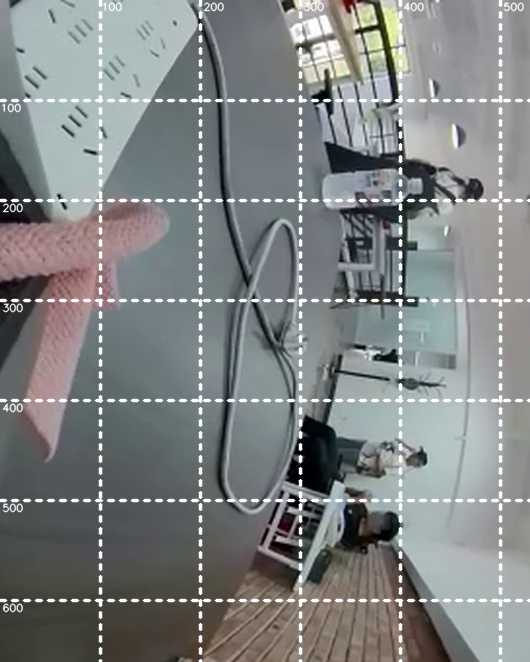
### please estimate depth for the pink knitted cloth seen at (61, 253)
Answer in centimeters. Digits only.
7.5

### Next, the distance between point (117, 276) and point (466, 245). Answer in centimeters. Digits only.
674.7

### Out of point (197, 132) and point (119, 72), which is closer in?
point (119, 72)

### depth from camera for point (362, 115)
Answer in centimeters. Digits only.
253.6

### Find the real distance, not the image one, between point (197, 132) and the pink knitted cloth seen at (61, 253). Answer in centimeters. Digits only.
19.0

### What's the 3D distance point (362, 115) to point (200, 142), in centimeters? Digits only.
328.8

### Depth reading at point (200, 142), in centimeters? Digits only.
20.8

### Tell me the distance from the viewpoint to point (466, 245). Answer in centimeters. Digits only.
528.7

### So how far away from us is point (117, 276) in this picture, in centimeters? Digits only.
16.1

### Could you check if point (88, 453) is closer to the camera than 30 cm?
yes

